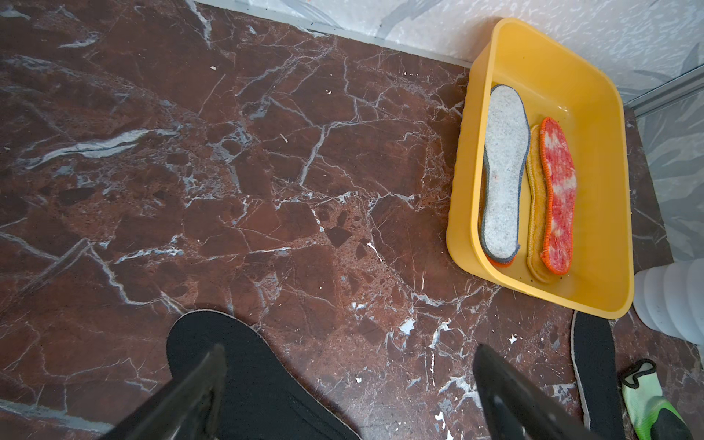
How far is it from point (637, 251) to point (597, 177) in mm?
182

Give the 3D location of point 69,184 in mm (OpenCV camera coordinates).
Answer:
(-264, -30, 231)

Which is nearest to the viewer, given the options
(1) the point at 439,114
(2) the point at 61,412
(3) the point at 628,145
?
(2) the point at 61,412

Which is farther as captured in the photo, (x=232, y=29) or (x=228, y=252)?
(x=232, y=29)

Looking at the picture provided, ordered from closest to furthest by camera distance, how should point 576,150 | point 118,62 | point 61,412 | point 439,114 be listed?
point 61,412 → point 118,62 → point 439,114 → point 576,150

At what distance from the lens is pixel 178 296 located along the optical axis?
238mm

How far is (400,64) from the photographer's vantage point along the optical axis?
0.370 metres

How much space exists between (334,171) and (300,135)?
0.059 m

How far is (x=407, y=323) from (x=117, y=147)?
357mm

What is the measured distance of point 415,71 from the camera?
37.5 centimetres

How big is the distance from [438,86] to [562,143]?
0.227 m

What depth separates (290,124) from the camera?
0.303 metres

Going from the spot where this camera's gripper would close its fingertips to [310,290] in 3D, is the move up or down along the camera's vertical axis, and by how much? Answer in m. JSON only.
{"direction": "down", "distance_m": 0.023}

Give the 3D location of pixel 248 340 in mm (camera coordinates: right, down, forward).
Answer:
(-100, 112, 241)

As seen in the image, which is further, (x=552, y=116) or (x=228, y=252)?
(x=552, y=116)

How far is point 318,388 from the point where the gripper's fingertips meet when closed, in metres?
0.200

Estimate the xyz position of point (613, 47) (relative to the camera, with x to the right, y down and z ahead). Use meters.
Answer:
(0.452, -0.276, 0.424)

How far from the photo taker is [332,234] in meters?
0.291

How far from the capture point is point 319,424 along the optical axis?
244 mm

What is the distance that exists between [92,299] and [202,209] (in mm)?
114

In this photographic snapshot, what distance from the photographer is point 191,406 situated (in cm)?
7.6

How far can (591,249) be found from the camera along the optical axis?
13.97 inches

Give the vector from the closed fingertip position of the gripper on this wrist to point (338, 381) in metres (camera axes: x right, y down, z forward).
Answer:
(-0.013, 0.112, 0.167)

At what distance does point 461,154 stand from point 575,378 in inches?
13.16

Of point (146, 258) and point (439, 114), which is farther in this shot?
point (439, 114)

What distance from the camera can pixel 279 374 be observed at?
242 millimetres

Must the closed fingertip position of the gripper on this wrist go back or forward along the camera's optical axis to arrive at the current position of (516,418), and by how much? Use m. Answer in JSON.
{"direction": "back", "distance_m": 0.025}
